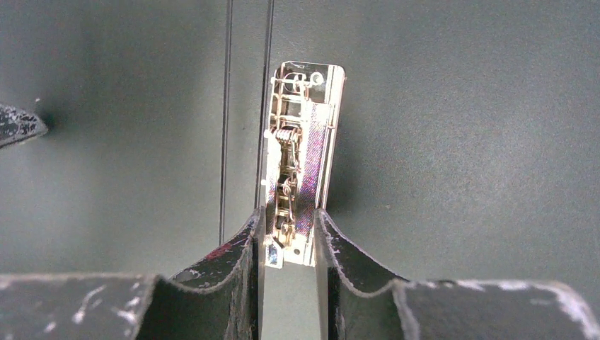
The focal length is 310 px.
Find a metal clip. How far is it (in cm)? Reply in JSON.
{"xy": [307, 83], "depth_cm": 13.2}
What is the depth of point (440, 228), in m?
0.143
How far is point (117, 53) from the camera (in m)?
0.158
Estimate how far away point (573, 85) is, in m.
0.116
